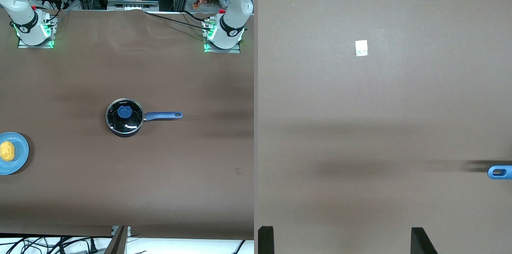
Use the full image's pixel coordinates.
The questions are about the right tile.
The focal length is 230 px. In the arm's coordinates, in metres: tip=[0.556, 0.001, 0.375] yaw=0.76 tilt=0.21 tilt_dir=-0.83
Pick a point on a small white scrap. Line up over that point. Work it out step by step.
Small white scrap: pixel (361, 48)
Going straight down, the gripper lands at: (353, 121)
Error right in the image ≈ 0.019 m
Error up in the image ≈ 0.156 m
Image right, in the arm's axes = (cos(yaw), sin(yaw)) = (cos(0.76), sin(0.76)) = (0.725, 0.689)
Image up, in the arm's axes = (-sin(yaw), cos(yaw)) = (-0.689, 0.725)
Move = error right × image right + error up × image up = 0.019 × (0.725, 0.689) + 0.156 × (-0.689, 0.725) = (-0.094, 0.126) m
Goal = tip + move = (0.556, 0.001) + (-0.094, 0.126) = (0.462, 0.127) m
Distance to move = √((-0.094)² + 0.126²) = 0.157 m
Lined up to begin with (within 0.02 m)? 0.157 ≥ 0.02, so no
